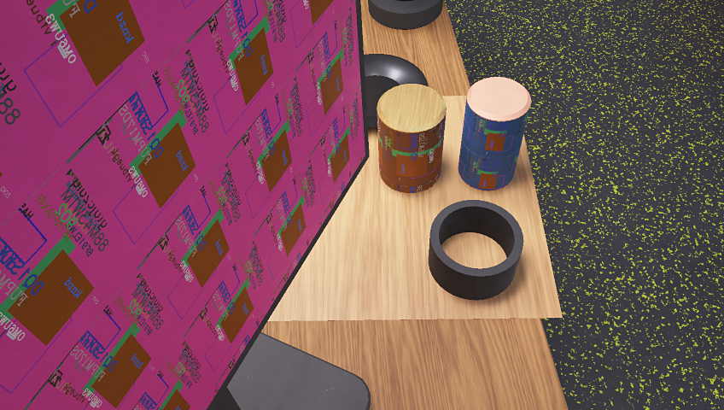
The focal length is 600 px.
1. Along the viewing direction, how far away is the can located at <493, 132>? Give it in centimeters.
62.1 centimetres
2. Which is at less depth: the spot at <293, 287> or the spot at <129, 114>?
the spot at <129, 114>
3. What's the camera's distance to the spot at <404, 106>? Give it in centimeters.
63.7 centimetres
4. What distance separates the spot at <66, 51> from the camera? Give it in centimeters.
21.6 centimetres
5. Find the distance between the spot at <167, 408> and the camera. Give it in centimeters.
37.1 centimetres
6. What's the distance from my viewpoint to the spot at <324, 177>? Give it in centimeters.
48.4 centimetres
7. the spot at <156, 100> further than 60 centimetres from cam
no
